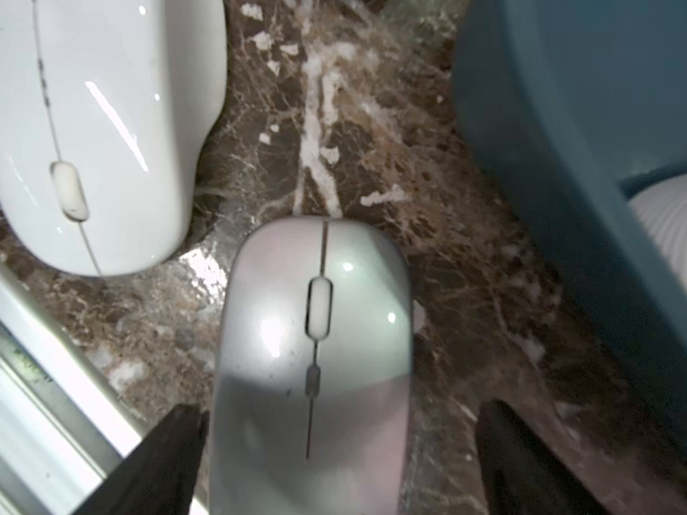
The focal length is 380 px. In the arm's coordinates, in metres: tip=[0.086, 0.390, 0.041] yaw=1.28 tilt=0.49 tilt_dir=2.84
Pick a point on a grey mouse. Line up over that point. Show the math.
Grey mouse: at (311, 402)
Going straight down, the gripper lands at: (337, 409)
Error right in the picture ≈ -0.007 m
Error up in the picture ≈ 0.001 m
Picture right, in the arm's axes = (cos(yaw), sin(yaw)) = (cos(1.28), sin(1.28)) = (0.287, 0.958)
Picture up, in the arm's axes = (-sin(yaw), cos(yaw)) = (-0.958, 0.287)
Move = error right * picture right + error up * picture up = -0.007 * (0.287, 0.958) + 0.001 * (-0.958, 0.287) = (-0.003, -0.006) m
New position = tip + move = (0.086, 0.390) + (-0.003, -0.006) = (0.083, 0.384) m
Length of the move = sqrt((-0.003)^2 + (-0.006)^2) = 0.007 m
Lined up already (within 0.02 m)? 0.007 < 0.02, so yes
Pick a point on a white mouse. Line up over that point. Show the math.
White mouse: at (92, 18)
Going straight down, the gripper lands at: (337, 409)
Error right in the picture ≈ -0.062 m
Error up in the picture ≈ 0.094 m
Picture right, in the arm's axes = (cos(yaw), sin(yaw)) = (cos(1.28), sin(1.28)) = (0.287, 0.958)
Picture up, in the arm's axes = (-sin(yaw), cos(yaw)) = (-0.958, 0.287)
Move = error right * picture right + error up * picture up = -0.062 * (0.287, 0.958) + 0.094 * (-0.958, 0.287) = (-0.108, -0.032) m
New position = tip + move = (0.086, 0.390) + (-0.108, -0.032) = (-0.022, 0.358) m
Length of the move = sqrt((-0.108)^2 + (-0.032)^2) = 0.113 m
Lined up already (within 0.02 m)? 0.113 >= 0.02, so no
